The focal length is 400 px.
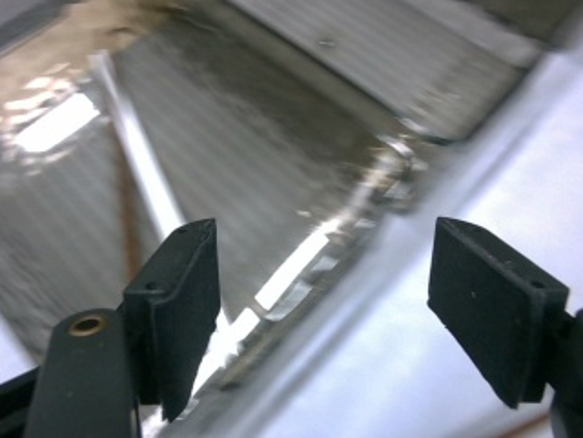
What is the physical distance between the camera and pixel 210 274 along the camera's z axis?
0.091 meters

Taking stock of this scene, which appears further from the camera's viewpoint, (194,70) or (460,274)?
(194,70)

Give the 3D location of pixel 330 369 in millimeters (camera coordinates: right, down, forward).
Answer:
(20, 77, 201)

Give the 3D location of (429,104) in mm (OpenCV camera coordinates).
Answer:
(93, -77, 266)

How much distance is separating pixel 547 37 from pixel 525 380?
0.309 m

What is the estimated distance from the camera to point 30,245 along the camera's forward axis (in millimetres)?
230

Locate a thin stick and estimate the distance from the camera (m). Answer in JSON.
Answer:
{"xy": [137, 159], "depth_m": 0.250}

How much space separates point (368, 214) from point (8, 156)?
235mm

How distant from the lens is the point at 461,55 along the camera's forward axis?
283 millimetres

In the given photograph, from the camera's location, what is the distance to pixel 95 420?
0.046 metres

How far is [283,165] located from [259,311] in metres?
0.092

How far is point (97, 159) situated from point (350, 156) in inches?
6.39

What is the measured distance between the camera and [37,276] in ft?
0.730

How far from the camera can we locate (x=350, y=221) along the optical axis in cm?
23.3

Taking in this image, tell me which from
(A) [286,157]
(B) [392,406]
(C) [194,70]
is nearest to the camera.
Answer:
(B) [392,406]

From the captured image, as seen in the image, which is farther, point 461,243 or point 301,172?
point 301,172

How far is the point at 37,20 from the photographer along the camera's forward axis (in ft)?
0.864

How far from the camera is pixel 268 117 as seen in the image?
0.263 metres
